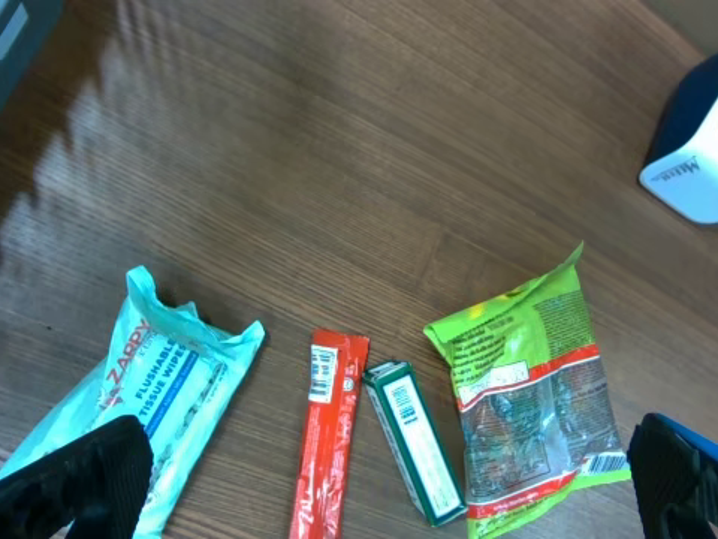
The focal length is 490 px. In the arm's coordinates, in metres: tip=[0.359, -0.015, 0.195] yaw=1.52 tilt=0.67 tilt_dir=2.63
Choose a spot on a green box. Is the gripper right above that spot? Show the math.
Green box: at (397, 399)
Going straight down, the gripper lands at: (275, 369)
Offset right in the picture ≈ 0.065 m
Offset up in the picture ≈ -0.016 m
Picture right, in the arm's axes = (cos(yaw), sin(yaw)) = (cos(1.52), sin(1.52)) = (0.051, 0.999)
Picture up, in the arm's axes = (-sin(yaw), cos(yaw)) = (-0.999, 0.051)
Move = offset right · picture right + offset up · picture up = 0.065 · (0.051, 0.999) + (-0.016) · (-0.999, 0.051) = (0.019, 0.064) m
New position = tip + move = (0.359, -0.015) + (0.019, 0.064) = (0.378, 0.049) m
Distance to move = √(0.019² + 0.064²) = 0.067 m
Lined up (within 0.02 m)? 0.067 ≥ 0.02, so no
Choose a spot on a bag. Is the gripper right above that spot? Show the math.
Bag: at (168, 376)
Going straight down, the gripper lands at: (275, 369)
Offset right in the picture ≈ -0.056 m
Offset up in the picture ≈ -0.001 m
Picture right, in the arm's axes = (cos(yaw), sin(yaw)) = (cos(1.52), sin(1.52)) = (0.051, 0.999)
Picture up, in the arm's axes = (-sin(yaw), cos(yaw)) = (-0.999, 0.051)
Move = offset right · picture right + offset up · picture up = -0.056 · (0.051, 0.999) + (-0.001) · (-0.999, 0.051) = (-0.002, -0.056) m
New position = tip + move = (0.359, -0.015) + (-0.002, -0.056) = (0.357, -0.071) m
Distance to move = √((-0.002)² + (-0.056)²) = 0.056 m
Lined up (within 0.02 m)? 0.056 ≥ 0.02, so no
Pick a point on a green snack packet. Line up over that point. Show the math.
Green snack packet: at (516, 346)
Going straight down, the gripper lands at: (275, 369)
Offset right in the picture ≈ 0.142 m
Offset up in the picture ≈ 0.014 m
Picture right, in the arm's axes = (cos(yaw), sin(yaw)) = (cos(1.52), sin(1.52)) = (0.051, 0.999)
Picture up, in the arm's axes = (-sin(yaw), cos(yaw)) = (-0.999, 0.051)
Move = offset right · picture right + offset up · picture up = 0.142 · (0.051, 0.999) + 0.014 · (-0.999, 0.051) = (-0.007, 0.143) m
New position = tip + move = (0.359, -0.015) + (-0.007, 0.143) = (0.352, 0.128) m
Distance to move = √((-0.007)² + 0.143²) = 0.143 m
Lined up before the move (within 0.02 m)? 0.143 ≥ 0.02, so no
